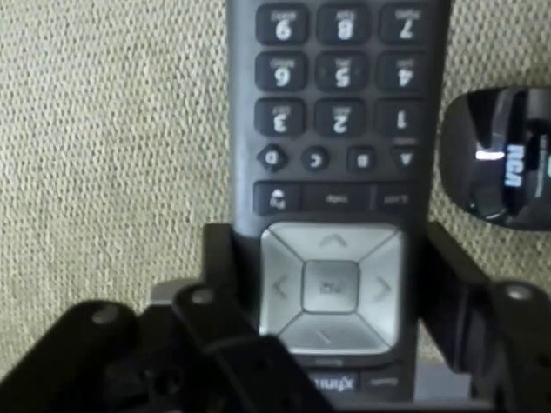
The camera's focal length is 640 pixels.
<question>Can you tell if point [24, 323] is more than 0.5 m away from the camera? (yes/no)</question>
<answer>No.</answer>
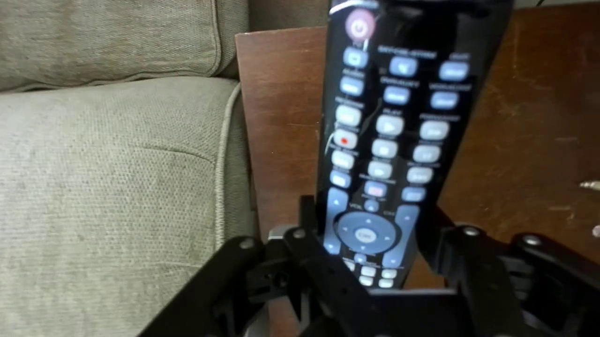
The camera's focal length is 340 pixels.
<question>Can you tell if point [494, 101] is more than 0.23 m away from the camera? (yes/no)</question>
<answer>Yes.</answer>
